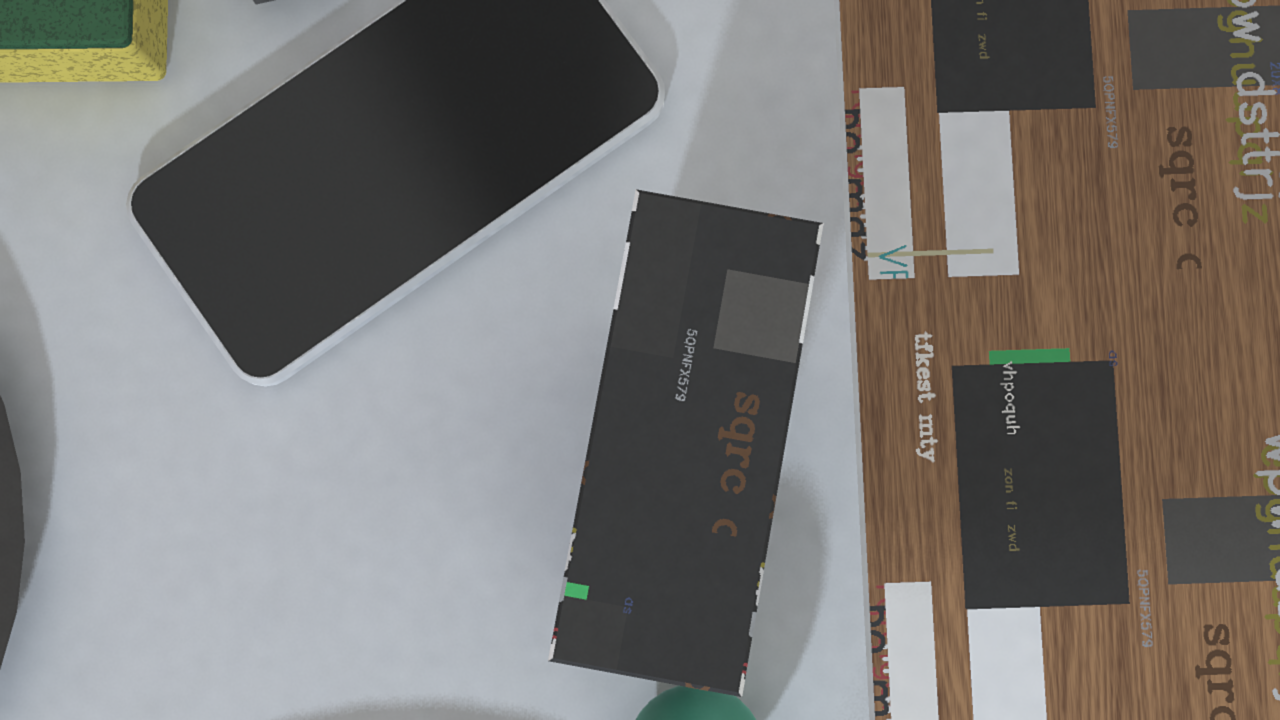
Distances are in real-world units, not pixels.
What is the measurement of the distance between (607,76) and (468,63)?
0.140 feet

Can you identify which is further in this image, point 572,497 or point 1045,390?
point 1045,390

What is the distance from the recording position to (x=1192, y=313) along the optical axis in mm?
1177

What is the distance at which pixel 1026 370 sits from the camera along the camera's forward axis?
1172 mm

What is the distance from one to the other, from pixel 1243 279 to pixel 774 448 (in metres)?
0.998

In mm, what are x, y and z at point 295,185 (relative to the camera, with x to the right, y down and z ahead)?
(-104, -53, 465)

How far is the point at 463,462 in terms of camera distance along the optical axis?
46.4 centimetres

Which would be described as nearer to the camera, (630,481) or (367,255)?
(630,481)

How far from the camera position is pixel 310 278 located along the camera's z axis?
462 millimetres

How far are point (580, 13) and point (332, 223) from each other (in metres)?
0.099

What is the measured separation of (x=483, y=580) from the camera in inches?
18.12

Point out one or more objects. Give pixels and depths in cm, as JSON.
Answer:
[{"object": "box", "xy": [687, 444], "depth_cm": 28.7}]

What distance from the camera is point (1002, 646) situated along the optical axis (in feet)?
3.770

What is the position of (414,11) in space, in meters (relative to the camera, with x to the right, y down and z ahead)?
(-0.069, -0.107, 0.471)

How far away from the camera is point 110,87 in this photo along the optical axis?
1.563 feet

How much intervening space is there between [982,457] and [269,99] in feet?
2.639

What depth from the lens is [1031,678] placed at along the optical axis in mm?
1147

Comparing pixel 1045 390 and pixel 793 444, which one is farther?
pixel 1045 390
